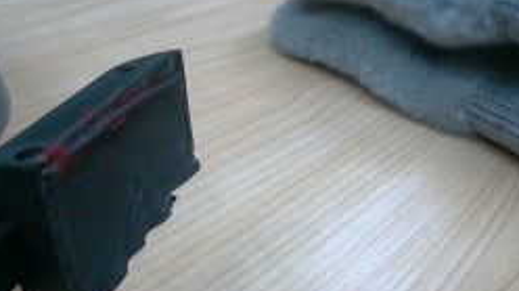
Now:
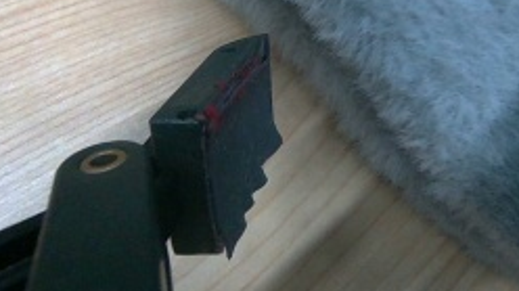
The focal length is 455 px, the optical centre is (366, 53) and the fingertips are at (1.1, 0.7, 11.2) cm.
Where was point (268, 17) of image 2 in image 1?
[329, 46]
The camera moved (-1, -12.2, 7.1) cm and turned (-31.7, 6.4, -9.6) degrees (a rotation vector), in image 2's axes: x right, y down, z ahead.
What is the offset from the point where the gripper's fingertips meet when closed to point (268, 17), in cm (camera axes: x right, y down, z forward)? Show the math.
Match in image 1: (329, 46)
Lens distortion: small
Without the rotation = (329, 46) rotated by (31.7, -6.4, 9.6) degrees = (290, -253)
Shift in y = -253 - 17 = -270 px
Pixels from centre = -253 - 53 = -306 px
Depth = (focal length × move down - pixels from centre × move ahead) / shift = (455 × (-12.2) - (-306) × 7.1) / (-270) = (-5551 - (-2172.6)) / (-270) = -3378.4 / (-270) = 12.5 cm
Right of the camera = (x - centre x) × depth / focal length = (268 - 366) × 12.5 / 455 = -2.7 cm
Down from the camera = (y - centre y) × depth / focal length = (17 - 53) × 12.5 / 455 = -1.0 cm
Offset = (right, down, depth) - fingertips = (-2.7, -1.0, 12.5) - (1.1, 0.7, 11.2) = (-3.8, -1.7, 1.3) cm
Between the fingers? no
